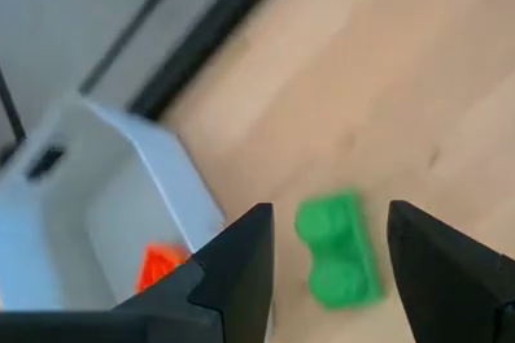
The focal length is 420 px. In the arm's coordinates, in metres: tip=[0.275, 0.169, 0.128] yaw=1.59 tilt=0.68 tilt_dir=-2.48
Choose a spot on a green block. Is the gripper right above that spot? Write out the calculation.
Green block: pixel (339, 252)
Where the gripper would land: (421, 223)
Gap right in the picture ~ -0.039 m
Gap up in the picture ~ -0.015 m
Picture right, in the arm's axes = (cos(yaw), sin(yaw)) = (cos(1.59), sin(1.59)) = (-0.019, 1.000)
Picture up, in the arm's axes = (-sin(yaw), cos(yaw)) = (-1.000, -0.019)
Move = gap right * picture right + gap up * picture up = -0.039 * (-0.019, 1.000) + (-0.015) * (-1.000, -0.019) = (0.016, -0.039) m
New position = tip + move = (0.275, 0.169) + (0.016, -0.039) = (0.291, 0.130) m
Length of the move = sqrt(0.016**2 + (-0.039)**2) = 0.042 m
Lined up (within 0.02 m)? 0.042 >= 0.02, so no
